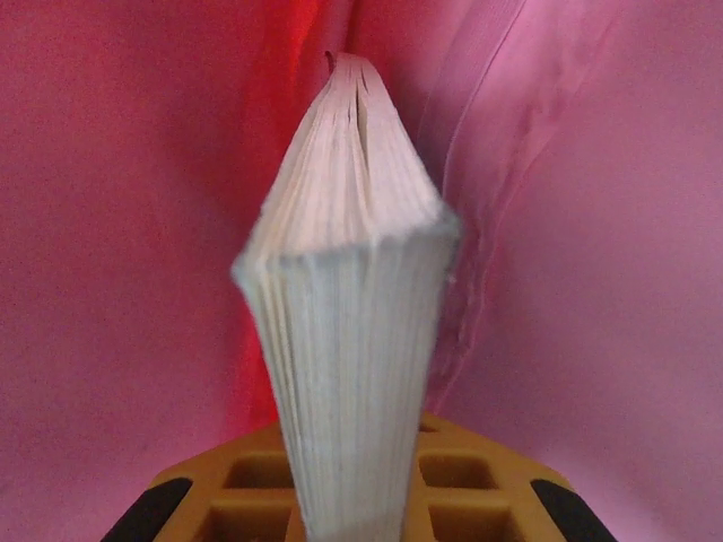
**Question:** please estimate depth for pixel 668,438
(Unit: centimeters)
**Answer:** ~9 centimeters

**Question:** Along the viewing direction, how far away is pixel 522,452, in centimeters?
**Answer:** ~12 centimeters

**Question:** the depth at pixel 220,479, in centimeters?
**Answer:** ~6 centimeters

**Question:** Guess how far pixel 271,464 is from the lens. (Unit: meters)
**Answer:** ~0.07 meters

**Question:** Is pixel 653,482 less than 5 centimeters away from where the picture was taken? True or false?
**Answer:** false

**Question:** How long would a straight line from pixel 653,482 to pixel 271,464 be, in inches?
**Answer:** ~3 inches

